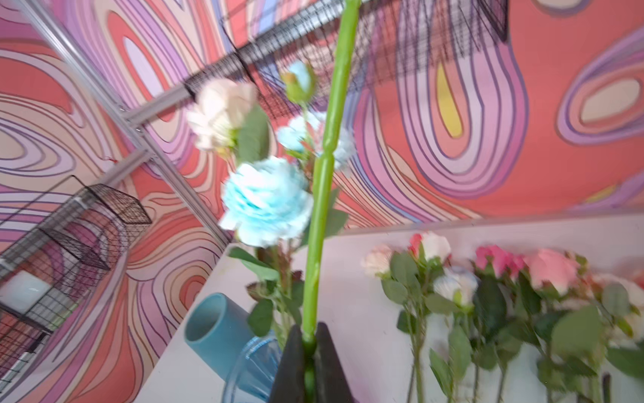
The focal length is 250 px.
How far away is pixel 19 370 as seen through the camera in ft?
1.268

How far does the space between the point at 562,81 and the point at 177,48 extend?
2.261 ft

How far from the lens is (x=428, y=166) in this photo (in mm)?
536

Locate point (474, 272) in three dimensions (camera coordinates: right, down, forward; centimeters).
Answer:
(25.7, 11.2, 45.3)

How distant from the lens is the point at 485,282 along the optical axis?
417mm

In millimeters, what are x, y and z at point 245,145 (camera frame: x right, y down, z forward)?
(-77, -53, 246)

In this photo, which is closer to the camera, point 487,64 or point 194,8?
point 487,64

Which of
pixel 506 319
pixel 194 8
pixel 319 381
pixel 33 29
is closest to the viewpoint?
pixel 319 381

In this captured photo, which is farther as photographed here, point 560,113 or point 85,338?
point 85,338

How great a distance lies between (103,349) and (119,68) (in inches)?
24.98

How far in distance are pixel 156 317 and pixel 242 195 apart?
719 mm

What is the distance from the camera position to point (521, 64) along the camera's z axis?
1.290 feet

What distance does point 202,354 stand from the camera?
336 millimetres

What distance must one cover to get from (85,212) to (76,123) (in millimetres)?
207

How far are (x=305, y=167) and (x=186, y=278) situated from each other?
0.742 m

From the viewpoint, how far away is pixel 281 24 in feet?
1.293

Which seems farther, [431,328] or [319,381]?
[431,328]

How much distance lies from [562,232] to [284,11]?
0.601 metres

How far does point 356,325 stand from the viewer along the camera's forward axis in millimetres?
491

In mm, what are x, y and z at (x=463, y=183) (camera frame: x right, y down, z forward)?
(286, -35, 536)

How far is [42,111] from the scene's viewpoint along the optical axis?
0.513 m

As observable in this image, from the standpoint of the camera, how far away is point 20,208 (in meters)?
0.472

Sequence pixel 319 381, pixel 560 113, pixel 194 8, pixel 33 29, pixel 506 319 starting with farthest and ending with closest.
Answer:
pixel 33 29
pixel 194 8
pixel 560 113
pixel 506 319
pixel 319 381
